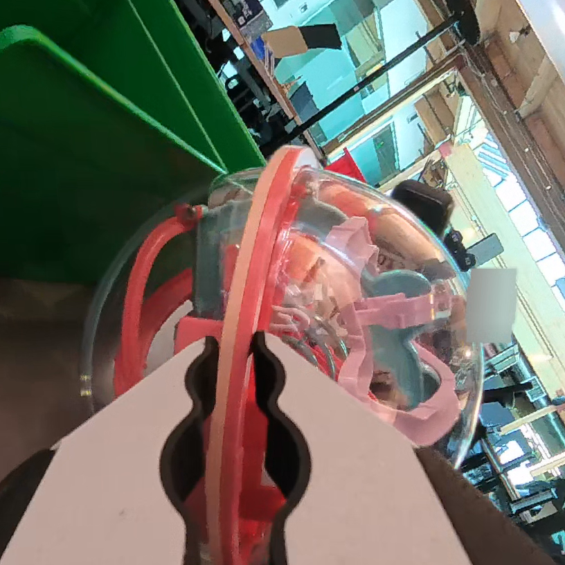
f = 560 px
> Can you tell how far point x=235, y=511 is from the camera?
13 cm.
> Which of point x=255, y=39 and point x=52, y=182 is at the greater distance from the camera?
Point x=255, y=39.
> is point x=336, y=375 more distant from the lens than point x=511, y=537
Yes.
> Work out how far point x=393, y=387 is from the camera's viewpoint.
17 cm.
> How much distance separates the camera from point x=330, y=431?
10 cm.
